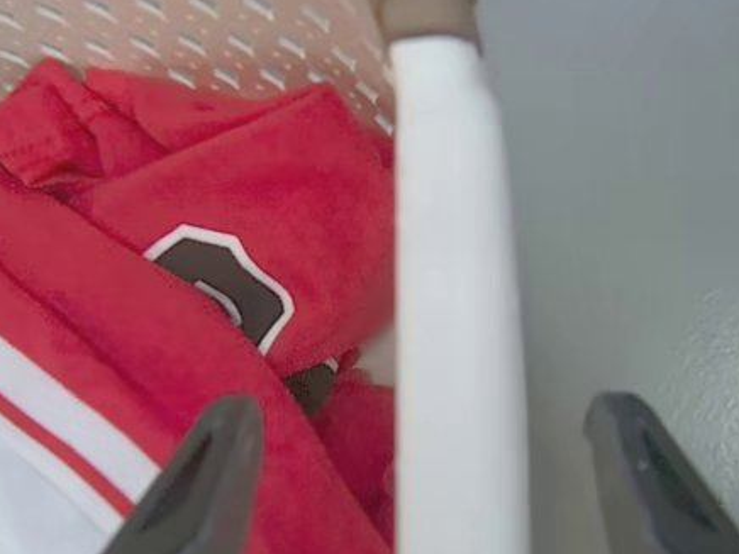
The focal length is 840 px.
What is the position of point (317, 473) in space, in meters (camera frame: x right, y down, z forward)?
(-0.011, 0.041, 0.170)

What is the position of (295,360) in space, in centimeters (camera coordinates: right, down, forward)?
(-1.6, 1.9, 18.9)

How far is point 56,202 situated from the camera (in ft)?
0.634

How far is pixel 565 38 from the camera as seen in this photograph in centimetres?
22.5

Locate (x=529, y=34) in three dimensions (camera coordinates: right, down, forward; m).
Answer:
(0.043, -0.064, 0.226)

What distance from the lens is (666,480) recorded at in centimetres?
8.8

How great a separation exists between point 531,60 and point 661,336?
81mm

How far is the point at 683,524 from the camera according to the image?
0.266 ft

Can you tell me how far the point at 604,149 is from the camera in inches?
8.78

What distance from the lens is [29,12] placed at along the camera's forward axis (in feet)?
0.642

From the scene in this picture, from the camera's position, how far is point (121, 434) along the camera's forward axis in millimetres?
163

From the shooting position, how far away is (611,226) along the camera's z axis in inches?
8.69

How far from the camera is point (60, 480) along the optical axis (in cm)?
16.3
